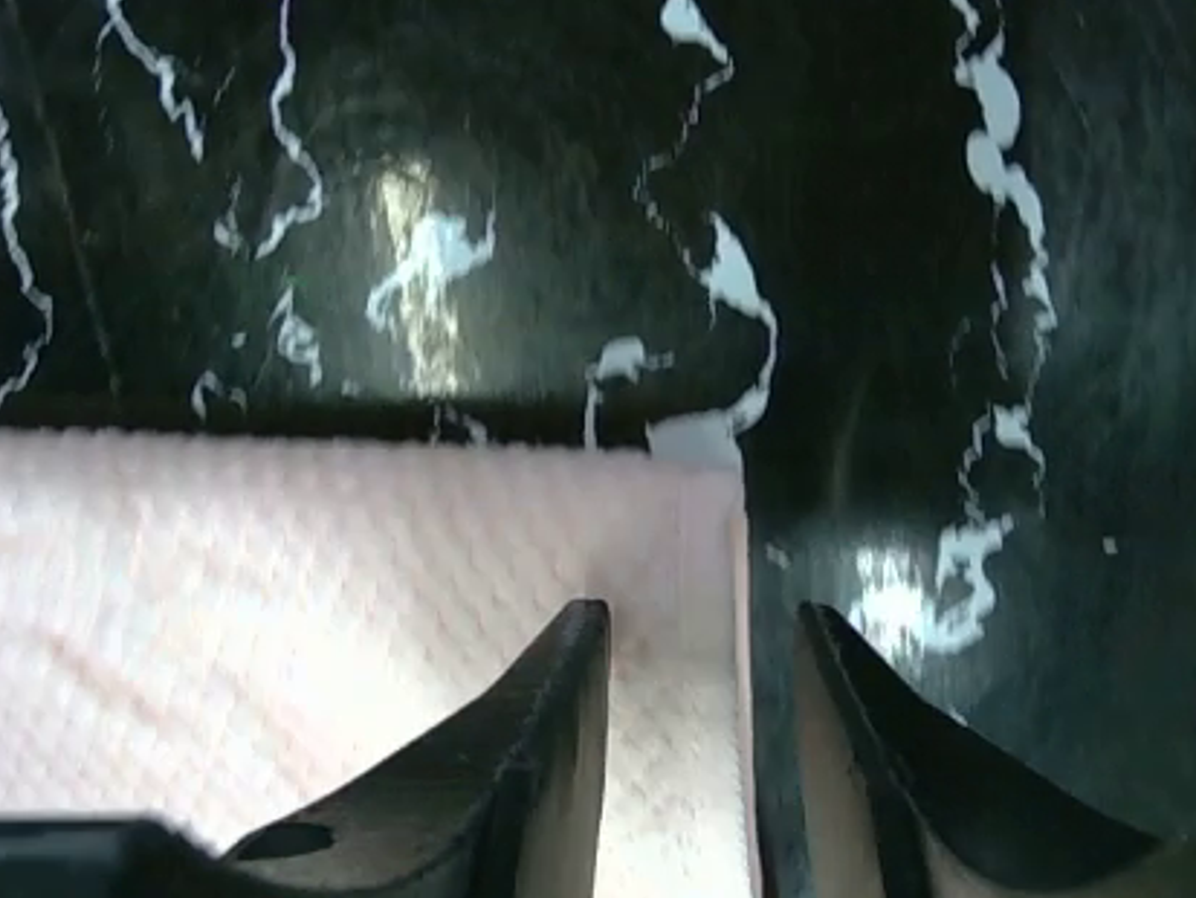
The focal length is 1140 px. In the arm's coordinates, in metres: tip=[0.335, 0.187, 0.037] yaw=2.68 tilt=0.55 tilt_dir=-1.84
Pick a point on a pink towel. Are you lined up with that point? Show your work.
Pink towel: at (189, 630)
Spot straight below the gripper: (714, 576)
Error right in the image ≈ -0.082 m
Error up in the image ≈ -0.012 m
Image right, in the arm's axes = (cos(yaw), sin(yaw)) = (cos(2.68), sin(2.68)) = (-0.895, 0.445)
Image up, in the arm's axes = (-sin(yaw), cos(yaw)) = (-0.445, -0.895)
Move = error right × image right + error up × image up = -0.082 × (-0.895, 0.445) + (-0.012) × (-0.445, -0.895) = (0.079, -0.026) m
New position = tip + move = (0.335, 0.187) + (0.079, -0.026) = (0.414, 0.161) m
Distance to move = √(0.079² + (-0.026)²) = 0.083 m
Lined up (within 0.02 m)? 0.083 ≥ 0.02, so no
